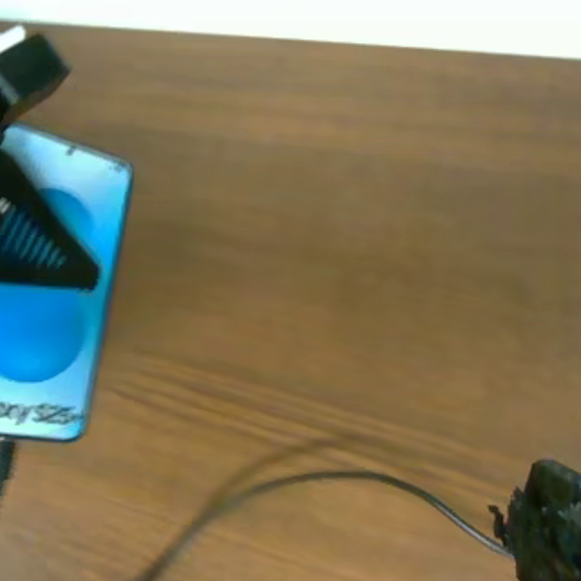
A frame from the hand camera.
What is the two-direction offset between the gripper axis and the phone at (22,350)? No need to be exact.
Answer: left by 0.11 m / down by 0.09 m
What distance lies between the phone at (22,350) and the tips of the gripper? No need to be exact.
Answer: 0.23 m
